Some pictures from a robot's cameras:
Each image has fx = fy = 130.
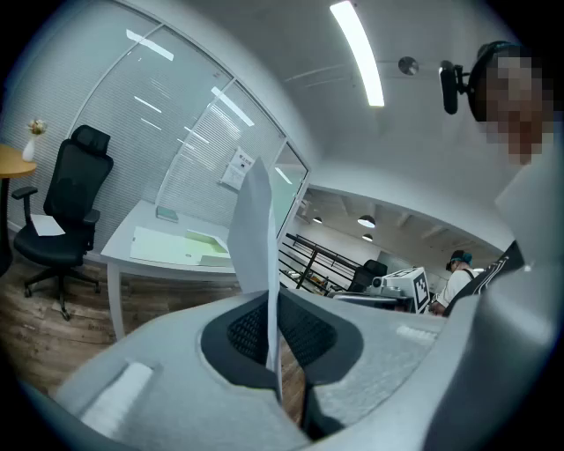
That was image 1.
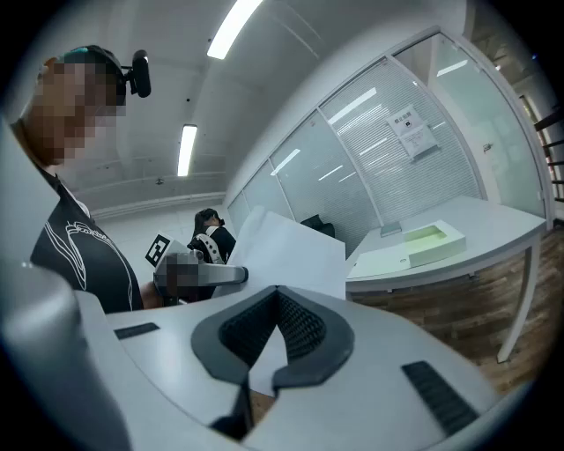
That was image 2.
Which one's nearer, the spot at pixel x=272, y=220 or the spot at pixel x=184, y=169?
spot at pixel x=272, y=220
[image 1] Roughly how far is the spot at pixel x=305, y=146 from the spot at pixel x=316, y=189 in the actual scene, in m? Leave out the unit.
0.86
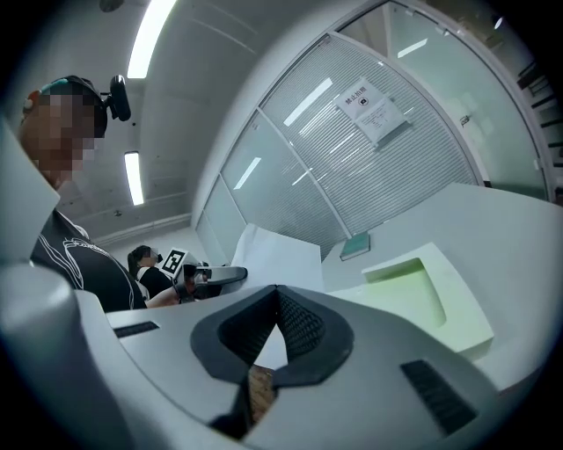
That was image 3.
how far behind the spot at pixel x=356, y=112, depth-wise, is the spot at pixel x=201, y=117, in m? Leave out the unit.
1.05
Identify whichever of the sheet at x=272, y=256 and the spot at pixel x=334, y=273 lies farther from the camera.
spot at pixel x=334, y=273
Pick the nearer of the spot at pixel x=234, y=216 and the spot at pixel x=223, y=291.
spot at pixel x=223, y=291
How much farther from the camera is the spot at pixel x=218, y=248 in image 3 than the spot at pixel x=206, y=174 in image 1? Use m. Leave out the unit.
1.35
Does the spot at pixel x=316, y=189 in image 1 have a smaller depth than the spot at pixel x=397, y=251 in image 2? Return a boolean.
False
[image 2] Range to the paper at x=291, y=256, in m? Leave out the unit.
0.20
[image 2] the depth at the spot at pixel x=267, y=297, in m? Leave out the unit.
0.09
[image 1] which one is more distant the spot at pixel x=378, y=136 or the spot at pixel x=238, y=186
spot at pixel x=378, y=136
